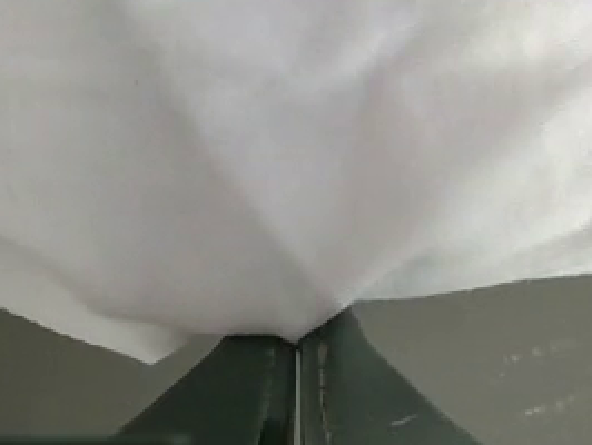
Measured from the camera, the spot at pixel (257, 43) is 11.5 centimeters away.
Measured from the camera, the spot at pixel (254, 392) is 9.3 centimeters away.
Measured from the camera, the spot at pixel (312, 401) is 9.2 centimeters away.
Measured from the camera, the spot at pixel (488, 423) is 17.5 centimeters away.
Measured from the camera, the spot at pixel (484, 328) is 15.9 centimeters away.
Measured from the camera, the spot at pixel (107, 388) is 16.0 centimeters away.
